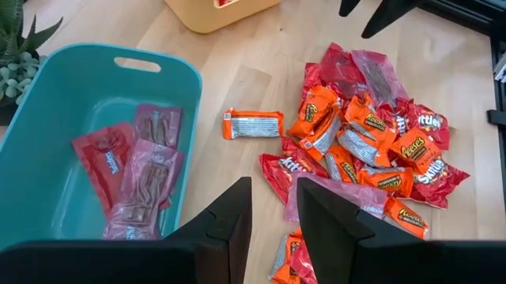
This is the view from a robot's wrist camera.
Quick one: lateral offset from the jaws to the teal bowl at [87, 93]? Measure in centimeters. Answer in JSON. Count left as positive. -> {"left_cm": 19.8}
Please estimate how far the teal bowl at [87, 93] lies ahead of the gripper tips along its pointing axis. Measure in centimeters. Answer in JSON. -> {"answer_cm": 18.8}
